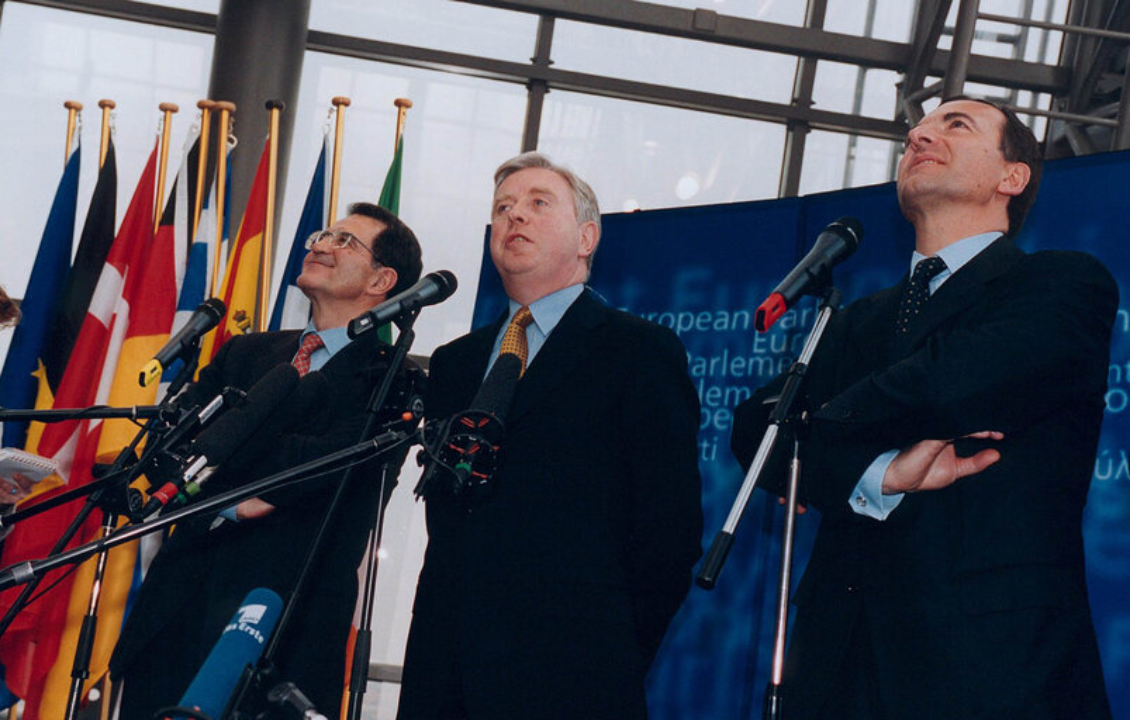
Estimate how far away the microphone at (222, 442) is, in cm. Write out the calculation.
Edges: (142, 515), (296, 369)
Physical span parallel to the image plane ≈ 40.0 cm
Span in pixels = √((296 - 142)² + (515 - 369)²) = 212 px
Focal length ≈ 1200 px
Depth = focal length · physical span / span in pixels = 1200 · 40.0 / 212 = 226.4 cm
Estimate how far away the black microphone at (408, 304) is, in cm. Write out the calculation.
Edges: (348, 337), (455, 277)
Physical span parallel to the image plane ≈ 24.2 cm
Span in pixels = √((455 - 348)² + (337 - 277)²) = 123 px
Depth = focal length · physical span / span in pixels = 1200 · 24.2 / 123 = 236.1 cm
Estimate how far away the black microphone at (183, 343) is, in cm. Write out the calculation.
Edges: (222, 300), (141, 387)
Physical span parallel to the image plane ≈ 27.3 cm
Span in pixels = √((222 - 141)² + (387 - 300)²) = 119 px
Depth = focal length · physical span / span in pixels = 1200 · 27.3 / 119 = 275.3 cm
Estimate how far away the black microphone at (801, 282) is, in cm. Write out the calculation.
Edges: (857, 220), (761, 333)
Physical span parallel to the image plane ≈ 25.8 cm
Span in pixels = √((857 - 761)² + (333 - 220)²) = 148 px
Depth = focal length · physical span / span in pixels = 1200 · 25.8 / 148 = 209.2 cm
